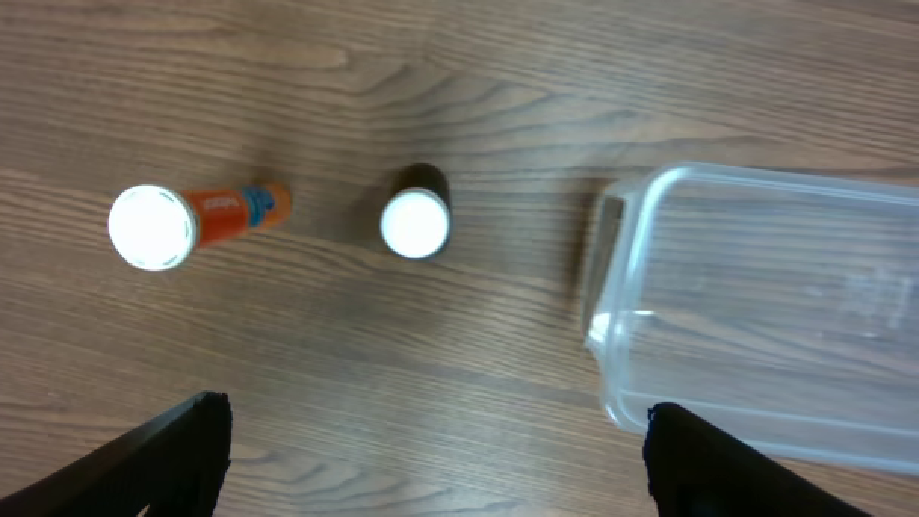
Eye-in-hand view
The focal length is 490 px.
nearer jaws the orange tube near [179, 221] vs the dark bottle near [414, 221] - the dark bottle
